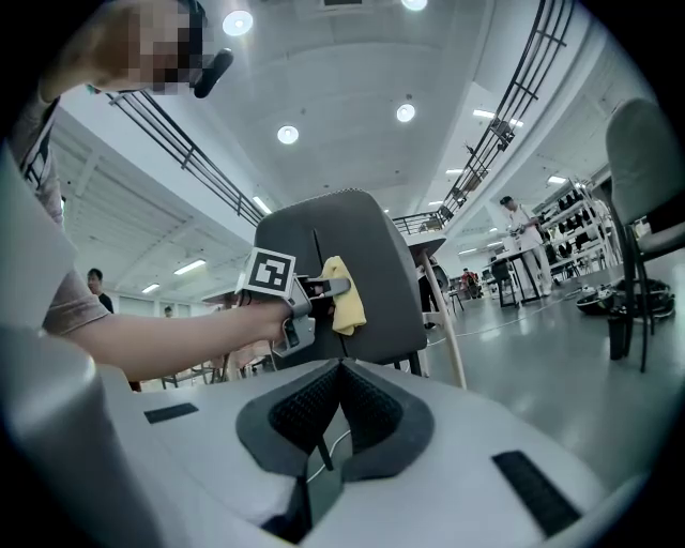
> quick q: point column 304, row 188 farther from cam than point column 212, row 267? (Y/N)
Y.
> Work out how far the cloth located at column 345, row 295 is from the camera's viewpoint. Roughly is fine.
0.3m.
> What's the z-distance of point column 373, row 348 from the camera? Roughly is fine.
0.4m.
